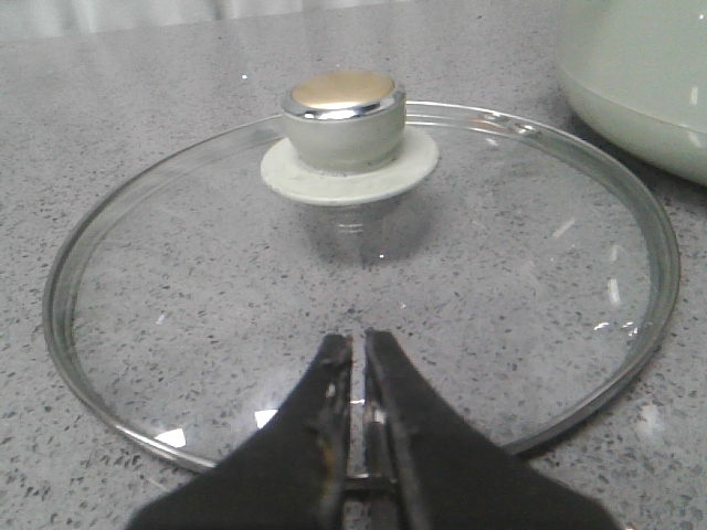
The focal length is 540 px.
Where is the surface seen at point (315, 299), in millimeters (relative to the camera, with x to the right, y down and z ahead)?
(-15, 21, 203)

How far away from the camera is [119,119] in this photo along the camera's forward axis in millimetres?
382

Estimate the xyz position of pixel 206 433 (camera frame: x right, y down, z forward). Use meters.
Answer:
(-0.043, 0.055, 0.159)

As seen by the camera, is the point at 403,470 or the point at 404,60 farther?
the point at 404,60

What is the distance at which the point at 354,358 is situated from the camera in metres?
0.10

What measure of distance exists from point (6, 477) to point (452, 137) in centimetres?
25.2

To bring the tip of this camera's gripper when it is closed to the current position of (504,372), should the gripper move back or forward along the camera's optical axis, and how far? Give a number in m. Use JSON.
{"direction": "forward", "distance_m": 0.051}

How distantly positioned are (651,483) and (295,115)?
6.15 inches

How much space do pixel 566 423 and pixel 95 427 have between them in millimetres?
136

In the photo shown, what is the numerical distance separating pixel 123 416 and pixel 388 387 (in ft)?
0.37

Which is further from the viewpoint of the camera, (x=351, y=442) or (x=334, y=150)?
(x=334, y=150)

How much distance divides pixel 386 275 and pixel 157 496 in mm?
108

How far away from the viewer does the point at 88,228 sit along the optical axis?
0.26m

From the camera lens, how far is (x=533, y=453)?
14.5 centimetres

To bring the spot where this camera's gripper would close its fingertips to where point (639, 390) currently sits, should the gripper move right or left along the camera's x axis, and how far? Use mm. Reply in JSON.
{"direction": "right", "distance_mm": 83}

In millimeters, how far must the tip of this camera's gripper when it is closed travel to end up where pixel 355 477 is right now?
35

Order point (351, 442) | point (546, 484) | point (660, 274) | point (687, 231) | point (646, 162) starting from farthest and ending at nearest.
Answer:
point (646, 162)
point (687, 231)
point (660, 274)
point (351, 442)
point (546, 484)

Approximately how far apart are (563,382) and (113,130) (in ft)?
1.06

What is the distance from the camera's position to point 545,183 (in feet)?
0.84

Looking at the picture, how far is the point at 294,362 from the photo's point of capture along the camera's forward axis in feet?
0.58

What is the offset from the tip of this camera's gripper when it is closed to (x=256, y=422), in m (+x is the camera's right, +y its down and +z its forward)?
(-0.028, 0.020, 0.044)

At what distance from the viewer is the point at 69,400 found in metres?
0.17

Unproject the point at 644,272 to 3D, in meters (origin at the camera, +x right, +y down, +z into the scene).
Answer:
(0.106, 0.011, 0.201)

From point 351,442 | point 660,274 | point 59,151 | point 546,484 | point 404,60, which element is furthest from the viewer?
point 404,60

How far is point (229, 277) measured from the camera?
8.64 inches

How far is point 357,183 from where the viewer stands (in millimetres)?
207
